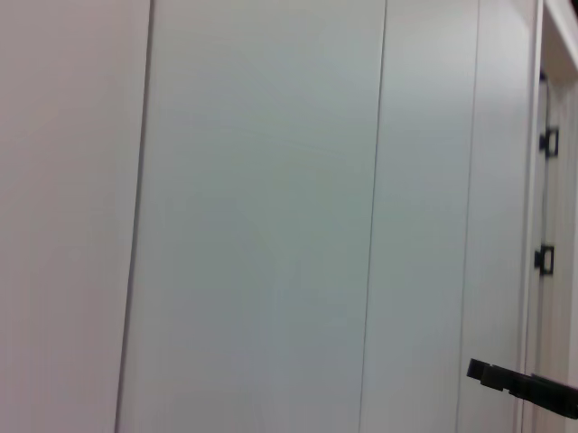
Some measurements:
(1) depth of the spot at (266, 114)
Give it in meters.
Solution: 0.526 meters.
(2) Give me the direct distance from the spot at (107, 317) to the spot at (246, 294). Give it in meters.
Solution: 0.149 meters.
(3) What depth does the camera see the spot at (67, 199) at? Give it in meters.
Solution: 0.365 meters.
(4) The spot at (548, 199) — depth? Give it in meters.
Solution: 2.693 meters.
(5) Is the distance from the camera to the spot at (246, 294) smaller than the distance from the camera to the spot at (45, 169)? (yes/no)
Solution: No.
